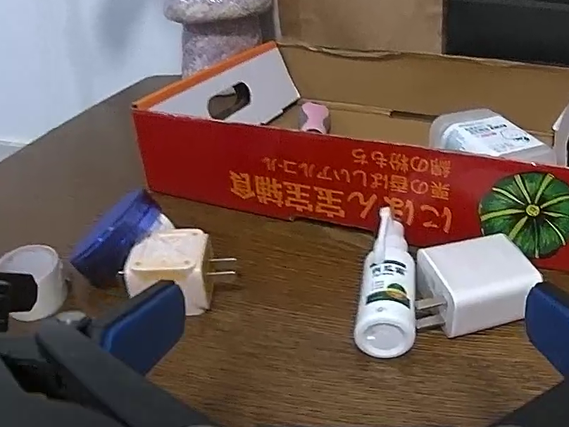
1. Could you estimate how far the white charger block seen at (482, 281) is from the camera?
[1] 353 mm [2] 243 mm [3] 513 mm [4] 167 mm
2
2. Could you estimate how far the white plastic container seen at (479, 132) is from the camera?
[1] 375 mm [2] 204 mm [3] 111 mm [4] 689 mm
1
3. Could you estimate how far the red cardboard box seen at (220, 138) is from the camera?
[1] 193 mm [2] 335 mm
2
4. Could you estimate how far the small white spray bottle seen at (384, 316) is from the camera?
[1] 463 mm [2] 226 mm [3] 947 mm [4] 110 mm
2
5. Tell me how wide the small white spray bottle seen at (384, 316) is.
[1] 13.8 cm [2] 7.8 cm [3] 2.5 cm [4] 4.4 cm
3
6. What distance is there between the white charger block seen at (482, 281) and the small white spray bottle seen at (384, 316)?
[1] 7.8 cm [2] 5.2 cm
2
